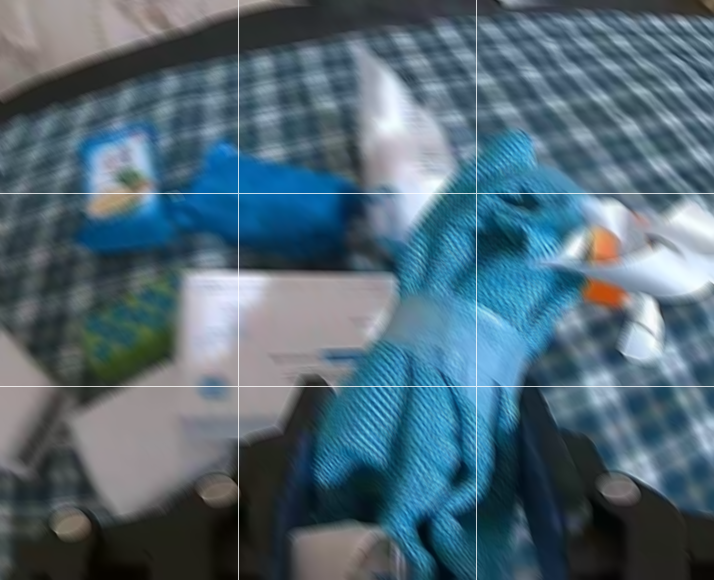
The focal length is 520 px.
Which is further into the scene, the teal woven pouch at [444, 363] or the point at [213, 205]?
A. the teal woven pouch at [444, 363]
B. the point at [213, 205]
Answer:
B
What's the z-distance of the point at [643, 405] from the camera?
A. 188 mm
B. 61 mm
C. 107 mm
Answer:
A
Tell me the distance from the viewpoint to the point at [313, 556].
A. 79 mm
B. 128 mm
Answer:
A
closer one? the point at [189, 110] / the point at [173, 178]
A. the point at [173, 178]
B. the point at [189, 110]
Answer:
A
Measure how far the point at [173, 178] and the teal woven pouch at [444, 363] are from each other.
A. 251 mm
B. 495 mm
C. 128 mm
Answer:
A
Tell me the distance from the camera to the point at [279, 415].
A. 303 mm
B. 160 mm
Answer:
B
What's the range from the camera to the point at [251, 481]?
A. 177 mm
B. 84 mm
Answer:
B
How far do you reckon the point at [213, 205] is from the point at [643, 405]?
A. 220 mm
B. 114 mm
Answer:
A
